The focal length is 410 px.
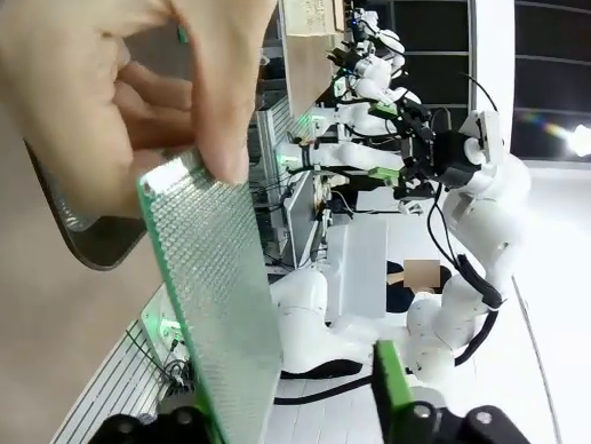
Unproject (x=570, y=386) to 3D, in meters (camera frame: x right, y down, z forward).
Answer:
(2.207, 1.304, 2.595)

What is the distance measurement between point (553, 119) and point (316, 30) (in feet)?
16.877

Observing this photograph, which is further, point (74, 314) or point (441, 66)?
point (441, 66)

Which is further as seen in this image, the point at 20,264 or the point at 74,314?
the point at 74,314

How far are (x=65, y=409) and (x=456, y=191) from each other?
28.36 inches

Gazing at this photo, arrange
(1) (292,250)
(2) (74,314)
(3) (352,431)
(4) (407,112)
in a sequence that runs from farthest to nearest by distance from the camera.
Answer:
(3) (352,431)
(1) (292,250)
(4) (407,112)
(2) (74,314)

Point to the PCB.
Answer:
[218, 311]

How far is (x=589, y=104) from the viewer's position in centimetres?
481.1

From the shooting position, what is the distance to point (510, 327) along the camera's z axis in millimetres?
3229

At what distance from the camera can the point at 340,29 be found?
5.626 feet

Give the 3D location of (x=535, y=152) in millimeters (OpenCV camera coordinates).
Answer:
(3617, -1071, 5447)

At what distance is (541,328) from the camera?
3.137m

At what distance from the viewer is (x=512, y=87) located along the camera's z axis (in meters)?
5.121

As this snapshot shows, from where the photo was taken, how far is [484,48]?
16.420 feet

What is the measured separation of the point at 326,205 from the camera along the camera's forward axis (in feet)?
9.295

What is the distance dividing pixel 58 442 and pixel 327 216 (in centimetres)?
243.1

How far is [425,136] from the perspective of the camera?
1.895ft

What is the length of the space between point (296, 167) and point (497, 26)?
15.264ft
